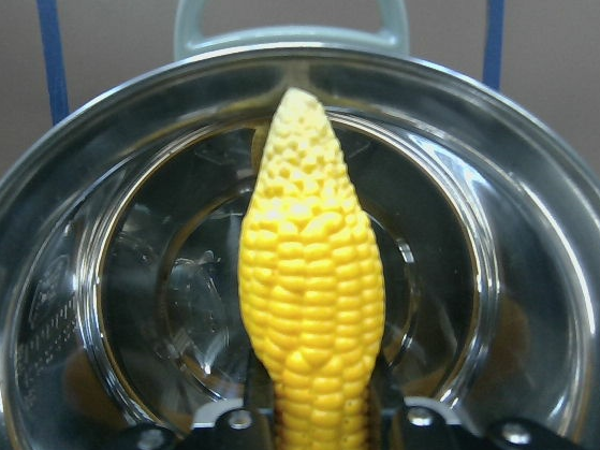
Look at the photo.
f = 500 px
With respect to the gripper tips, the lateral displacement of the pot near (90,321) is 96 millimetres left.
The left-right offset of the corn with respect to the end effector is 3 millimetres left.
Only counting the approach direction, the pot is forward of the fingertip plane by 64 millimetres.
